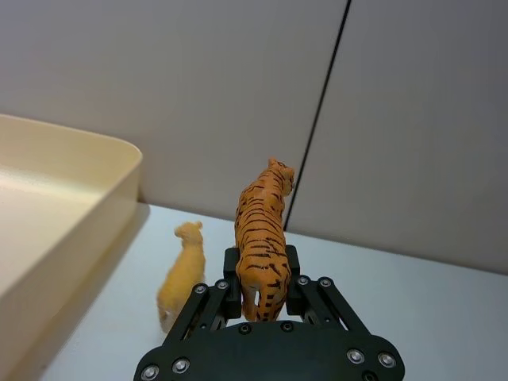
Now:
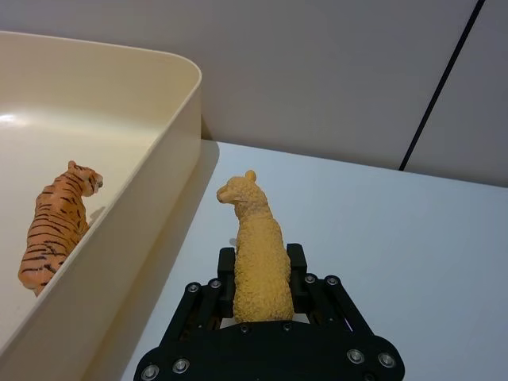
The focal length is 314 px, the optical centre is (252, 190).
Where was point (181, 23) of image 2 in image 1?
[131, 121]
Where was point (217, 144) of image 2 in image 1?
[150, 206]
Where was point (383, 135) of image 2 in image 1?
hidden
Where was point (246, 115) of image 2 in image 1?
[173, 186]
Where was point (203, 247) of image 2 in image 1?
[130, 278]
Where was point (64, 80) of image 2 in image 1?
[30, 150]
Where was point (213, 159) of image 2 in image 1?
[145, 217]
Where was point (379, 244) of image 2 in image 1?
hidden
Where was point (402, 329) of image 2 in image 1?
hidden
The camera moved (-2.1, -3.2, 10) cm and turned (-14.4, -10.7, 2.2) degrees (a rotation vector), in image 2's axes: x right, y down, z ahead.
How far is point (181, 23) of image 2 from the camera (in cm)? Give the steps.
Same point in image 1: (131, 121)
Lens distortion: small
With the camera's turn undone = (131, 121) rotated by (14.4, 10.7, -2.2) degrees = (183, 42)
Shift in y = 42 − 23 = 19 px
Pixels from centre = 42 − 190 = -148 px
Depth = (focal length × move down − pixels from centre × move ahead) / shift = (314 × (-3.2) − (-148) × 10) / 19 = (-1004.8 − (-1480)) / 19 = 475.2 / 19 = 25.0 cm
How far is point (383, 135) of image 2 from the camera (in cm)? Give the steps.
Same point in image 1: hidden, so can't triangulate
Depth ≈ 27.5 cm
